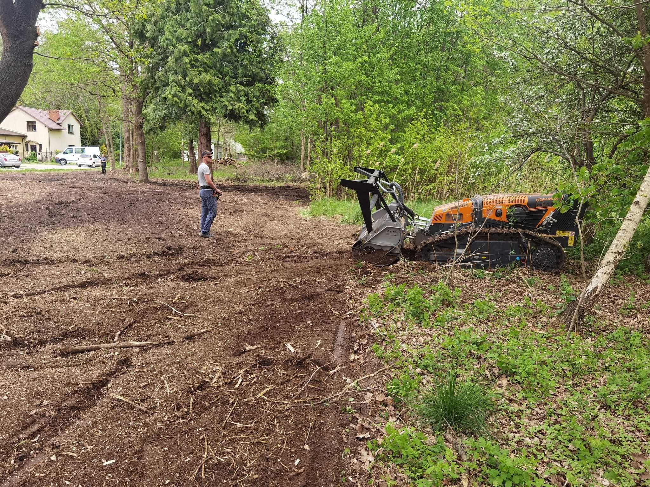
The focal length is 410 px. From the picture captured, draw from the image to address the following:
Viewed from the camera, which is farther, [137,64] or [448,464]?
[137,64]

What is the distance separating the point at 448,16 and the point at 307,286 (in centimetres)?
1970

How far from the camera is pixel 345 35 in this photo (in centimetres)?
1550

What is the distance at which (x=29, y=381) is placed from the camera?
358cm

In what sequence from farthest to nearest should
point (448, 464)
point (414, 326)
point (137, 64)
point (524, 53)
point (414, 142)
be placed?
point (137, 64), point (414, 142), point (524, 53), point (414, 326), point (448, 464)

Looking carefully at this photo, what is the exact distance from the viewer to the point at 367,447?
9.79ft

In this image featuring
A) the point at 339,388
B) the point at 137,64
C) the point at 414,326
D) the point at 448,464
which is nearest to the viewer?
the point at 448,464

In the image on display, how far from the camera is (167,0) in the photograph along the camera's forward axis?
750 inches

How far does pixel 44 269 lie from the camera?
6477mm

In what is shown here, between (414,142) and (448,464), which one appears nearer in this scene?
(448,464)

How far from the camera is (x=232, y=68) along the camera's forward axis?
20.3m

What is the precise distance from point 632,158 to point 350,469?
204 inches

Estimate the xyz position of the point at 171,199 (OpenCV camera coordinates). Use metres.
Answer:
(-5.35, -1.53, 14.45)

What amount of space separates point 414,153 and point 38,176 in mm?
17451

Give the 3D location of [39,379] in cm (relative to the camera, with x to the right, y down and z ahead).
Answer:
(-249, 119, 362)

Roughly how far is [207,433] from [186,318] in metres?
2.29

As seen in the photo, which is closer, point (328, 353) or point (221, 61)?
point (328, 353)

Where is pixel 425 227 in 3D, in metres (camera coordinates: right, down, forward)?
(1.76, -0.29, 7.26)

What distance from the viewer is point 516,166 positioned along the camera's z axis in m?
8.41

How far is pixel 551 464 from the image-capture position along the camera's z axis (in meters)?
2.71

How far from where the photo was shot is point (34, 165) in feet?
110

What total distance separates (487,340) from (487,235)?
2.80 m

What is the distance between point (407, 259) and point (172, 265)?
4147 millimetres
